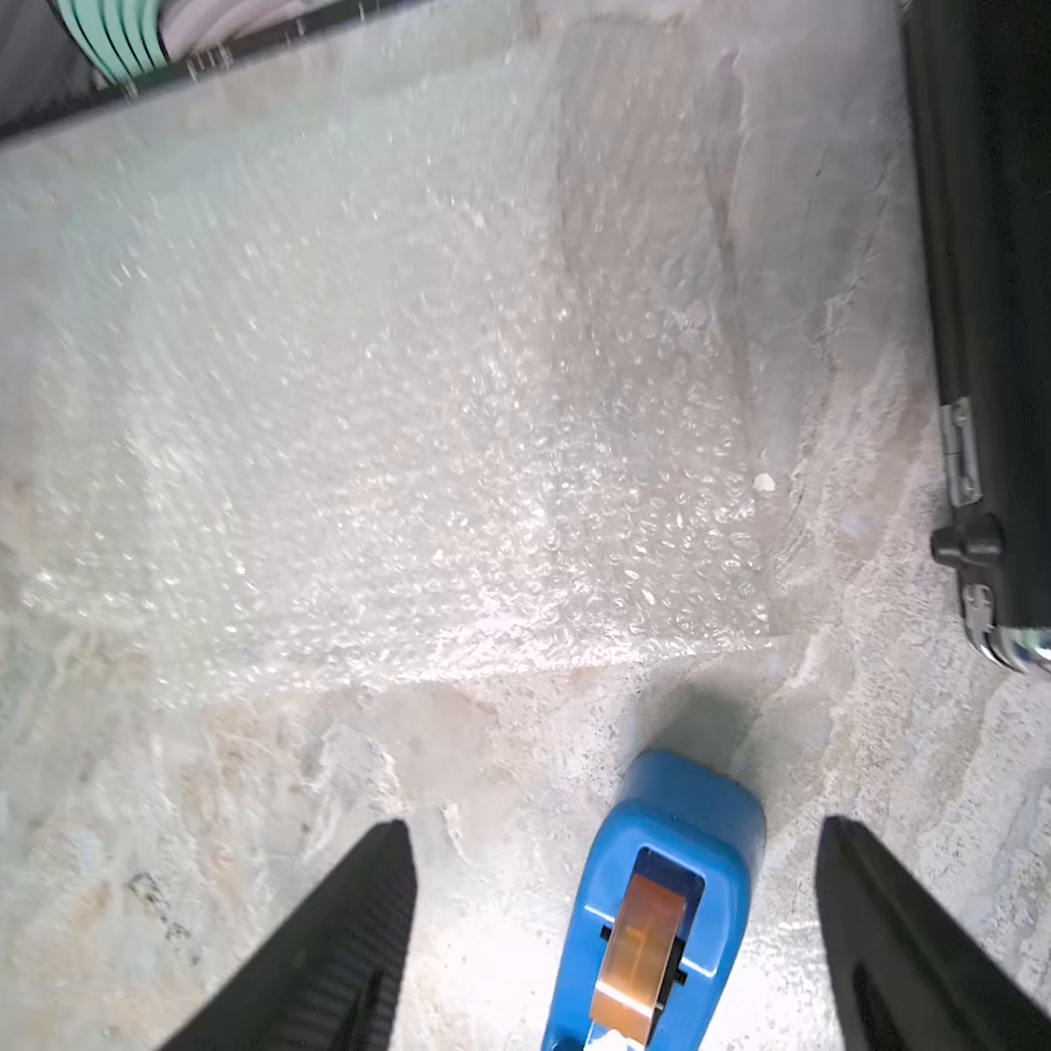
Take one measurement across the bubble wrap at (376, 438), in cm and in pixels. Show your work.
Actual size ≈ 27.5 cm
Endpoints: (337, 106), (405, 677)
Size in the image = sqrt((405 - 337)^2 + (677 - 106)^2) = 575 px
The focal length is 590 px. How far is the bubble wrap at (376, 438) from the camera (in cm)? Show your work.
Depth = focal length * actual size / size in the image = 590 * 27.5 / 575 = 28.2 cm
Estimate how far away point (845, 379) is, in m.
0.23
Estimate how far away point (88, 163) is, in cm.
35.2
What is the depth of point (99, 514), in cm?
32.8
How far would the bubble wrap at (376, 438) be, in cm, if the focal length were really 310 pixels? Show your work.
Depth = focal length * actual size / size in the image = 310 * 27.5 / 575 = 14.8 cm
